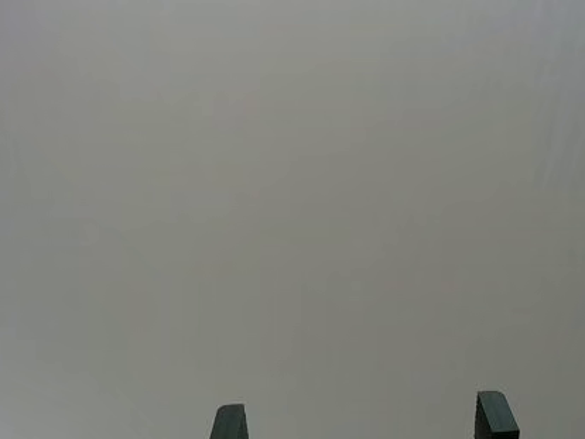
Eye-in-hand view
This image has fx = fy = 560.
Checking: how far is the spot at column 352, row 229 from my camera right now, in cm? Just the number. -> 35.3
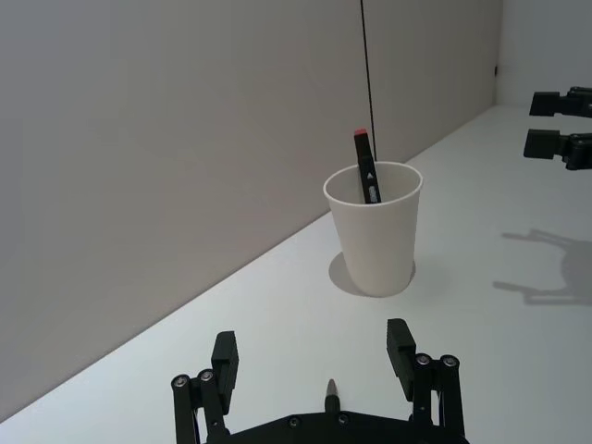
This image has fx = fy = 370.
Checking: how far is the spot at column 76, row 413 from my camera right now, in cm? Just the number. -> 29.6
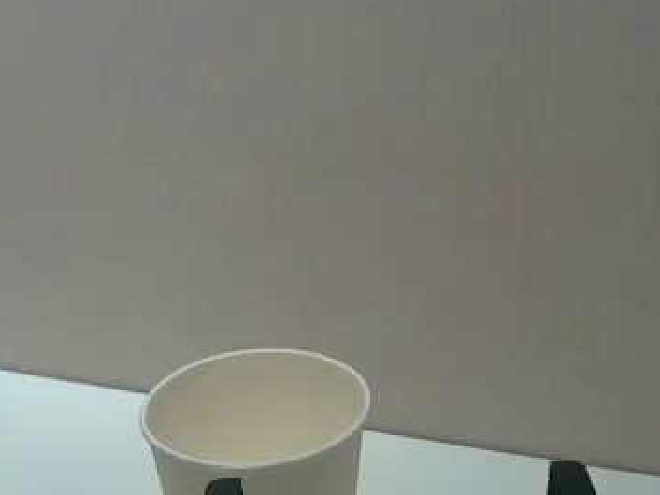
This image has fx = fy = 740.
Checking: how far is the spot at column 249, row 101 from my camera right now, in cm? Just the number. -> 41.6
